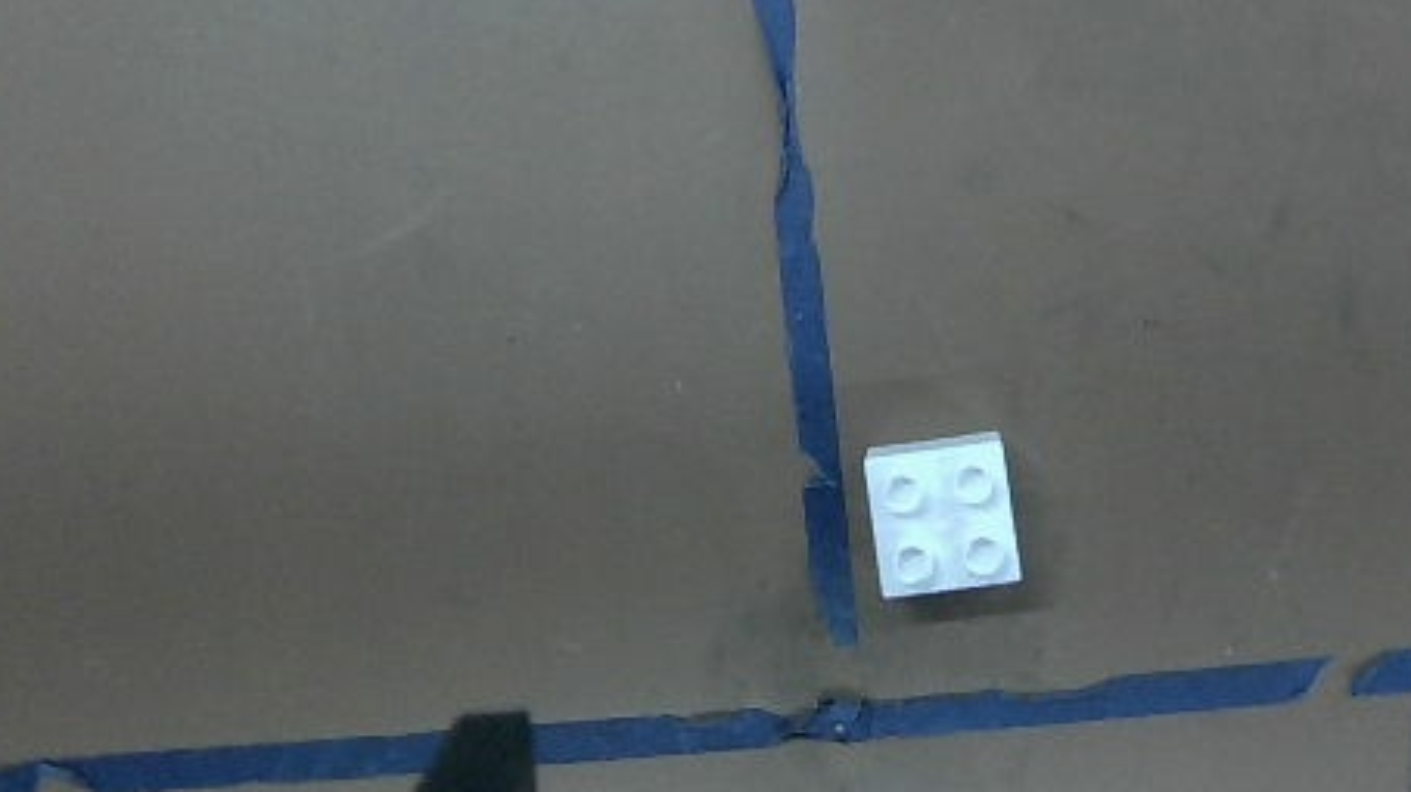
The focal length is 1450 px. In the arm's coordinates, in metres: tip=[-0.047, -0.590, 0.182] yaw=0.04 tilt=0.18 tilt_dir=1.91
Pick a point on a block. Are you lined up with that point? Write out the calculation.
Block: at (940, 498)
Where the gripper would land: (958, 523)
Offset right in the image ≈ -0.004 m
Offset up in the image ≈ 0.005 m
Image right, in the arm's axes = (cos(yaw), sin(yaw)) = (cos(0.04), sin(0.04)) = (0.999, 0.040)
Image up, in the arm's axes = (-sin(yaw), cos(yaw)) = (-0.040, 0.999)
Move = offset right × image right + offset up × image up = -0.004 × (0.999, 0.040) + 0.005 × (-0.040, 0.999) = (-0.004, 0.005) m
Goal = tip + move = (-0.047, -0.590) + (-0.004, 0.005) = (-0.051, -0.585) m
Length of the move = √((-0.004)² + 0.005²) = 0.006 m
Lined up (within 0.02 m)? 0.006 < 0.02, so yes
